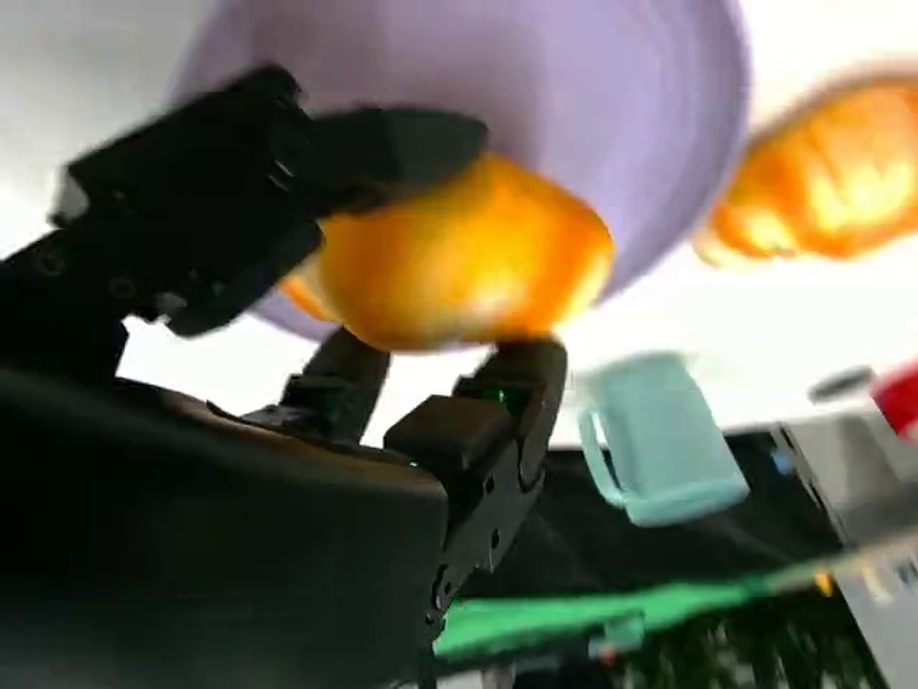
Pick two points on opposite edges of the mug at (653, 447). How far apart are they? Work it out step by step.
True size: about 12.4 cm
Endpoints: (612, 365), (689, 519)
Size in pixels = sqrt((689 - 612)^2 + (519 - 365)^2) = 172 px
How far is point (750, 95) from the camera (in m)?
0.176
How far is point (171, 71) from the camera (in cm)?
16.1
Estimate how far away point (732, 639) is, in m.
3.233
